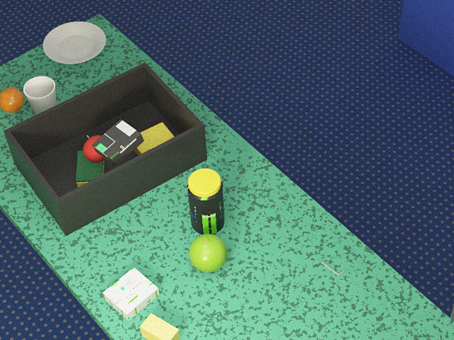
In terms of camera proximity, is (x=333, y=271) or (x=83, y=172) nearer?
(x=333, y=271)

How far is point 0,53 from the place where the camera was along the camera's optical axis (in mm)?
3532

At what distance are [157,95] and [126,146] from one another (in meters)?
0.227

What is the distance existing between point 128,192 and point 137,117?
0.261 metres

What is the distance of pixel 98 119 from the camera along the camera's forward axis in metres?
2.201

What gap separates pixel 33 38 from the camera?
358.2 cm

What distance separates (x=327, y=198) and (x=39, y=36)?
4.531 feet

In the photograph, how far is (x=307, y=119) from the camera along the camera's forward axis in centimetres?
325.2

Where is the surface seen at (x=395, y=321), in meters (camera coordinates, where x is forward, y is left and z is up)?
(1.838, -0.345, -0.312)

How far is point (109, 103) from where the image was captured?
7.171ft

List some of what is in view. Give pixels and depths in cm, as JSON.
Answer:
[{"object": "plate", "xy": [74, 42], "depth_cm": 241.0}, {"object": "jar", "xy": [206, 201], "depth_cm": 189.3}]

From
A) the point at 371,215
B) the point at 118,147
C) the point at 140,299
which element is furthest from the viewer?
the point at 371,215

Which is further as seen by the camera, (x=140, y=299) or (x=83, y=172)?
(x=83, y=172)

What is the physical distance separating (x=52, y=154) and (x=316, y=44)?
1615mm

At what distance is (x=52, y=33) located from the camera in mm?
2417

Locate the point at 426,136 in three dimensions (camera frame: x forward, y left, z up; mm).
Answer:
(3181, -707, 119)

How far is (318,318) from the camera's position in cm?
185.0

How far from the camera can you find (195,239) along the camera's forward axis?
6.264ft
